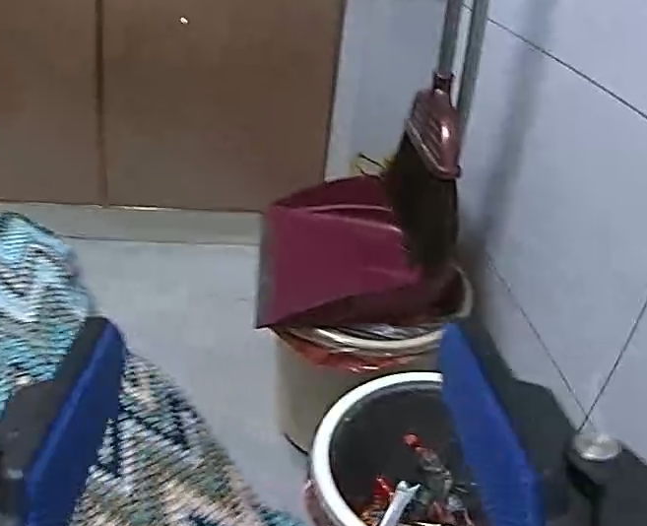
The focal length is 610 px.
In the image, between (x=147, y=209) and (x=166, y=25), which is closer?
(x=166, y=25)

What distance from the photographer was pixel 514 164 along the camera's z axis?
746 millimetres

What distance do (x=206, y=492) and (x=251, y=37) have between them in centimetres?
92.0

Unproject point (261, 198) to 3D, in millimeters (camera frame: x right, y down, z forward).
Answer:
(-129, -133, 1248)

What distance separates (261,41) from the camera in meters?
1.052

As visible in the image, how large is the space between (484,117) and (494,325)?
0.291 metres

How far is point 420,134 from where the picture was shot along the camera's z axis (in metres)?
0.725

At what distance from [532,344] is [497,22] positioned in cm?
42.9

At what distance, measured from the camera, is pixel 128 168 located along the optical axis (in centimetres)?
115.9

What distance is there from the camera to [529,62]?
0.689m

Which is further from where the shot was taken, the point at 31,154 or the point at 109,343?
the point at 31,154

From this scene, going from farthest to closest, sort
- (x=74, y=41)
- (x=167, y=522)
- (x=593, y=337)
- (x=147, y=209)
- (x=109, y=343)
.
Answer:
(x=147, y=209), (x=74, y=41), (x=593, y=337), (x=167, y=522), (x=109, y=343)

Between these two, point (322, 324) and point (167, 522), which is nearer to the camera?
point (167, 522)

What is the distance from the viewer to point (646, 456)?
0.485 metres

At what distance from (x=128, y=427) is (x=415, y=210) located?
481 millimetres

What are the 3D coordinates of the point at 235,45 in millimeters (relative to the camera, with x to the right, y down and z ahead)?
(-159, -395, 1047)

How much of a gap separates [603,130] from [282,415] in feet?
1.924

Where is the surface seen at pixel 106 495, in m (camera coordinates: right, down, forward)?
(-0.106, 0.121, 0.277)

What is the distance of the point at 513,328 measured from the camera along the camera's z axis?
0.752 metres

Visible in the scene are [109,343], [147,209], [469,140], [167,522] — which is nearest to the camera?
[109,343]

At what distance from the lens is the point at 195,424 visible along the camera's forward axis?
34.4 centimetres

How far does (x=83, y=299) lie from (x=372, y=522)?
1.392 feet

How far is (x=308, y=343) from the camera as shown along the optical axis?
27.89 inches
